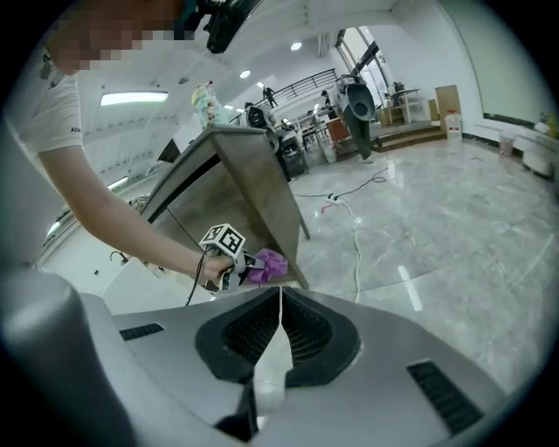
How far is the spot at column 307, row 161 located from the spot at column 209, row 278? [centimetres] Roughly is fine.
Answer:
About 296 centimeters
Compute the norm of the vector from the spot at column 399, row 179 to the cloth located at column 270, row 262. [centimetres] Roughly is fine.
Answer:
About 140 centimeters
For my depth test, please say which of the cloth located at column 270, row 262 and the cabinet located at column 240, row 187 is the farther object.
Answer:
The cloth
